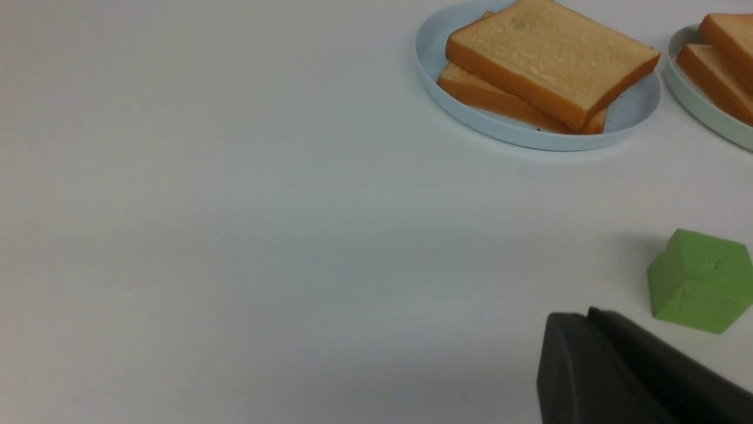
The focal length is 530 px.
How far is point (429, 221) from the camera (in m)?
0.302
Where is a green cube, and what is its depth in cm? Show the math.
Pixel: (699, 282)
Edge pixels: (689, 327), (713, 236)
Size in pixels = √((713 - 689)² + (327 - 236)²) = 94 px
Real size ≈ 4.6 cm
Depth = focal length · real size / size in pixels = 530 · 4.6 / 94 = 25.9 cm
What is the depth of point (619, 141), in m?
0.373
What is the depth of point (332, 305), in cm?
25.6
